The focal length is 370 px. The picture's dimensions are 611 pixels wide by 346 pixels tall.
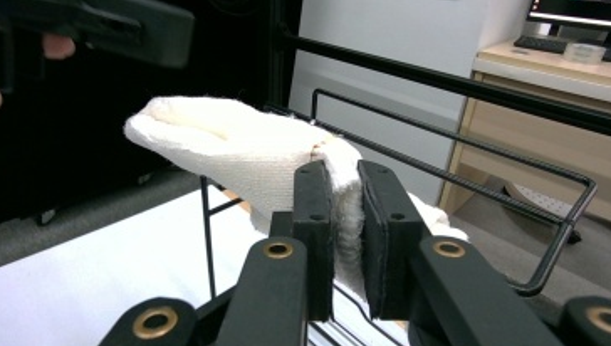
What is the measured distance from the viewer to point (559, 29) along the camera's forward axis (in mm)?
1418

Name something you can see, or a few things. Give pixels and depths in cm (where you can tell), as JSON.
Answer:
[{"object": "white cloth", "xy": [230, 146], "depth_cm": 13.7}, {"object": "black wire rack", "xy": [457, 146]}]

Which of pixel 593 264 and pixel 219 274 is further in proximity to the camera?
pixel 593 264

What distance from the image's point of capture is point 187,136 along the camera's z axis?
0.15 meters

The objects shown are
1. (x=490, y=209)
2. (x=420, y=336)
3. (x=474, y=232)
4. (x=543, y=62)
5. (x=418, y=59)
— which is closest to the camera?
(x=420, y=336)

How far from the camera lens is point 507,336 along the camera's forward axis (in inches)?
1.94

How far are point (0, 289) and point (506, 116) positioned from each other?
136.6 cm

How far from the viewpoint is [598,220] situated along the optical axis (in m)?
1.64

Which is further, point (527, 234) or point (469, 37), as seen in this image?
point (527, 234)

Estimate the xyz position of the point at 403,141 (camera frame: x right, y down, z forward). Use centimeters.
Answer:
(40.6, -12.9, 150.7)

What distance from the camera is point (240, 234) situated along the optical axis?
0.53m

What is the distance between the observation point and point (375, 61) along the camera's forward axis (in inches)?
44.00

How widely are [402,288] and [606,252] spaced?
1.85m

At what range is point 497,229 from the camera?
1.57 m

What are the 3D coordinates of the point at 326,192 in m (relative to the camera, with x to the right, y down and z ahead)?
(0.005, 0.005, 0.090)

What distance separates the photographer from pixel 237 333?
0.05 meters

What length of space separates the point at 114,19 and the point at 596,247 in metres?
1.89

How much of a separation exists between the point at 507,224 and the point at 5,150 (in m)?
1.98
